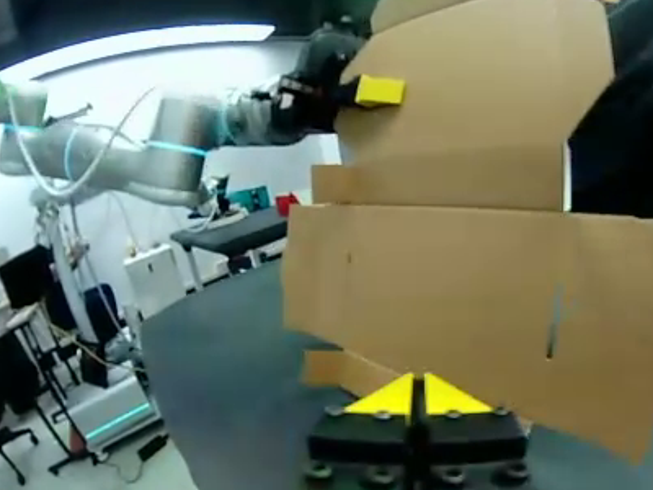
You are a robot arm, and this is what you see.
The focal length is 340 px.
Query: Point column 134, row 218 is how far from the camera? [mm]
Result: 2763 millimetres
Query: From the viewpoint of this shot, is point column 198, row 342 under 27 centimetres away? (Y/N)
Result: N
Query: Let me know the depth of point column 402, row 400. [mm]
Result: 91 millimetres
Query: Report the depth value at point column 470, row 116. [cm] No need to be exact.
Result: 21 centimetres
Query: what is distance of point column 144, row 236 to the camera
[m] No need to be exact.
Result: 2.83 metres
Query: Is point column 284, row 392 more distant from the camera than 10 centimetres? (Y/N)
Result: Y
